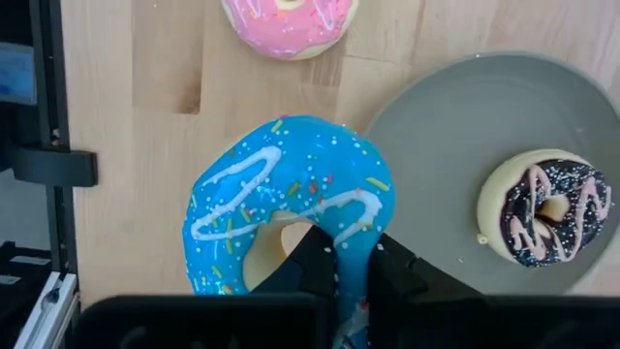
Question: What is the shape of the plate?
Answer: Round

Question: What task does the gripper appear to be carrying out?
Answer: Picking up or moving a donut

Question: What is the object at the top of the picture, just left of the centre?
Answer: It is a toy-like donut with pink icing.

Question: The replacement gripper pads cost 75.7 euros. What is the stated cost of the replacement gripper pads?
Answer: 75.7 euros

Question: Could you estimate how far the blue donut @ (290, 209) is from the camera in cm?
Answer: 8.8 centimeters.

